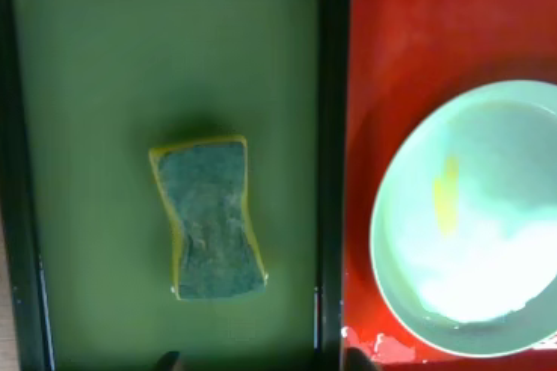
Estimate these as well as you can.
In the image, the red tray located at (488, 6) is, relative to the sponge, on the right.
Vertical direction of the sponge from the red tray located at (488, 6) in the frame: down
